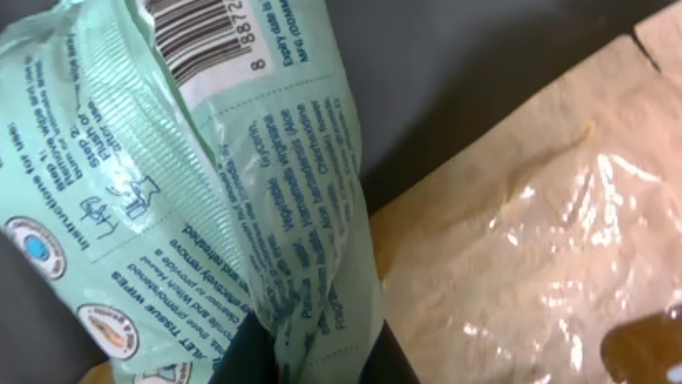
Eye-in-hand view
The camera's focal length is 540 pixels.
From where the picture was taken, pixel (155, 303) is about 9.2 cm away.
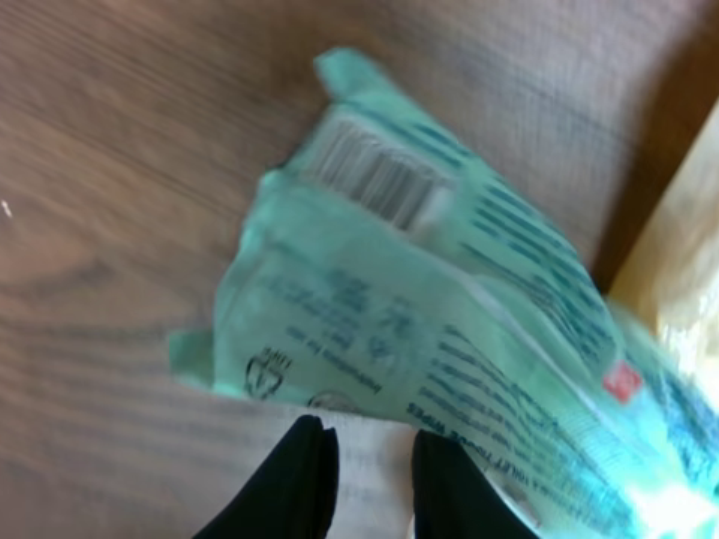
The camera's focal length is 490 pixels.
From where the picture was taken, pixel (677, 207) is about 11.5 cm away.
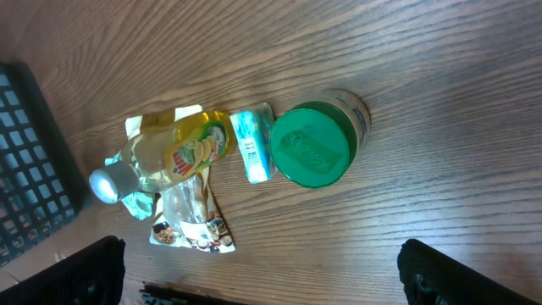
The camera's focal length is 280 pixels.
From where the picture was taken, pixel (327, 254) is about 34.3 cm away.
